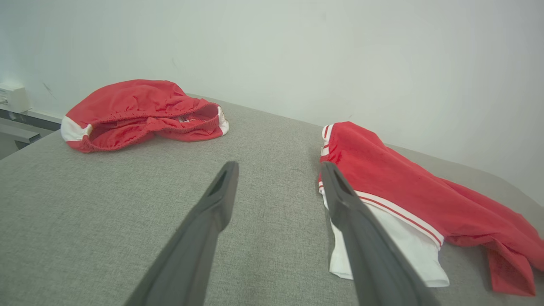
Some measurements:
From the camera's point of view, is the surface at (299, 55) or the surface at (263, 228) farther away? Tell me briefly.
The surface at (299, 55), I'd say.
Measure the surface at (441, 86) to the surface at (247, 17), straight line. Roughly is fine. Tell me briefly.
Best guess: 62 centimetres.
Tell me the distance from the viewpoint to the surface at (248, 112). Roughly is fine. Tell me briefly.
47 centimetres or so.
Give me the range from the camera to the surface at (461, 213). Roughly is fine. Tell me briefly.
I'd estimate 24 centimetres.
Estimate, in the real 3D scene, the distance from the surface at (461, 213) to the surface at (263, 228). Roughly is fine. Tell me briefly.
Just about 24 centimetres.
